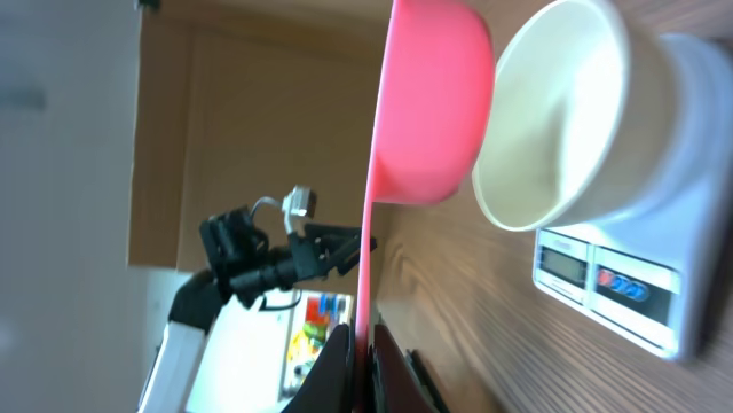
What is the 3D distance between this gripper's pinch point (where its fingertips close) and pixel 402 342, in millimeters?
799

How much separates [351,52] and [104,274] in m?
2.419

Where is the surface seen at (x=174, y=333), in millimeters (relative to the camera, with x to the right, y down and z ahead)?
(-251, 170, 492)

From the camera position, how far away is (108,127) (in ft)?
7.677

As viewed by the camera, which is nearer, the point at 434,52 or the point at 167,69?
the point at 434,52

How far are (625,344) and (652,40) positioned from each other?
21.9cm

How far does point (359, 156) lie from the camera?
3.489ft

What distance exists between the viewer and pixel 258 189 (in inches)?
41.24

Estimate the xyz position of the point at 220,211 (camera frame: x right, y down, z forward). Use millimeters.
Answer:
(-401, 16, 1046)

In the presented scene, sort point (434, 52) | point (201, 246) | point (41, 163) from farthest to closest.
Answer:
point (41, 163), point (201, 246), point (434, 52)

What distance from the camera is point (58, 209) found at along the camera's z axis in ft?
7.782

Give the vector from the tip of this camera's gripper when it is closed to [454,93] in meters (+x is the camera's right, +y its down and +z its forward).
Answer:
(0.026, -0.066, 0.009)

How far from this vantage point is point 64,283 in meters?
2.451

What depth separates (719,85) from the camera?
22.4 centimetres

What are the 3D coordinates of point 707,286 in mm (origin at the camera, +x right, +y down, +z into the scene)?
(218, 51, 232)

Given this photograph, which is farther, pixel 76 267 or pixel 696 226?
pixel 76 267

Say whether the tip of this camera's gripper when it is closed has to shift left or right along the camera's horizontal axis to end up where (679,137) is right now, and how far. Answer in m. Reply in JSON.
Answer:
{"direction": "right", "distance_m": 0.194}

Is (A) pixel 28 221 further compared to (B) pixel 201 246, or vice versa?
(A) pixel 28 221

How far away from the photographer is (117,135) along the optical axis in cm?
235.6

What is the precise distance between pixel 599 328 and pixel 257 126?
0.918 meters

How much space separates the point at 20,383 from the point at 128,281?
101.3 cm

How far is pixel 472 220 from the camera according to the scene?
58.0 centimetres

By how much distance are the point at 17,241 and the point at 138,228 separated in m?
2.090

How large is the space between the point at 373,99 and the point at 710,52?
33.56 inches

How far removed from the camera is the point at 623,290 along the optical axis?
0.272 m

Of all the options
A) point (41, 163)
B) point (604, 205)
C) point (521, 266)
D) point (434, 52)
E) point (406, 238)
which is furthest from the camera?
point (41, 163)

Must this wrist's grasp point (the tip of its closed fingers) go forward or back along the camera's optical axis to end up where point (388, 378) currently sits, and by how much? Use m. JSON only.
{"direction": "back", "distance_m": 0.030}
